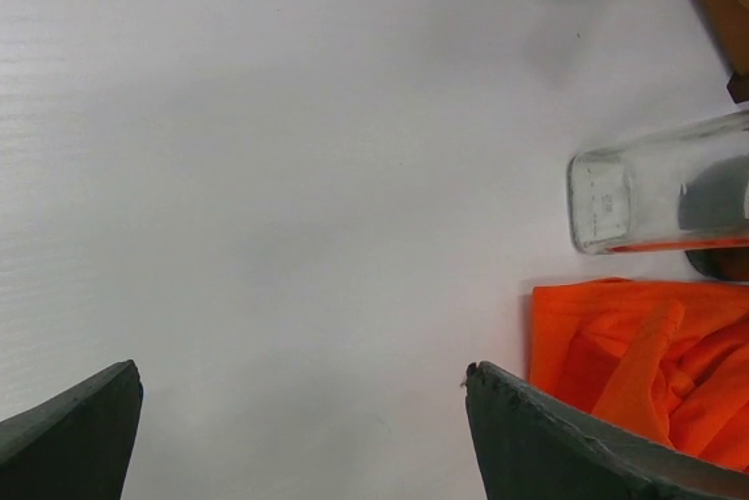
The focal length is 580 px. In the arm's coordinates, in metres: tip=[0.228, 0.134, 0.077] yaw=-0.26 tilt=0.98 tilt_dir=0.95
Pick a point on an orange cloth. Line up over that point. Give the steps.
Orange cloth: pixel (729, 375)
Where the gripper would land: (214, 354)
Offset right in the image ≈ 0.259 m
Offset up in the image ≈ -0.018 m
Image right, in the arm's axes = (cos(yaw), sin(yaw)) = (cos(-0.26), sin(-0.26)) = (0.966, -0.257)
Image up, in the arm's axes = (-sin(yaw), cos(yaw)) = (0.257, 0.966)
Move = offset right · image right + offset up · image up = 0.259 · (0.966, -0.257) + (-0.018) · (0.257, 0.966) = (0.246, -0.084) m
Goal = tip + move = (0.228, 0.134) + (0.246, -0.084) = (0.474, 0.050) m
Length of the move = √(0.246² + (-0.084)²) = 0.260 m
Lined up before the move (within 0.02 m)? 0.260 ≥ 0.02, so no
